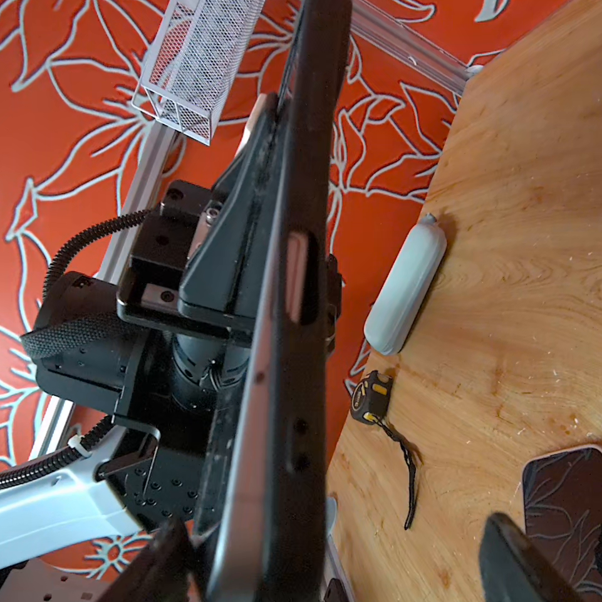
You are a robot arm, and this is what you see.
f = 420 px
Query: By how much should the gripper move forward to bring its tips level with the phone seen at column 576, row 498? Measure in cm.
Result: 12.7cm
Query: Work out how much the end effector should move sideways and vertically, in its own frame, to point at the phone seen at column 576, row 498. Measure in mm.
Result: right by 150mm and down by 141mm
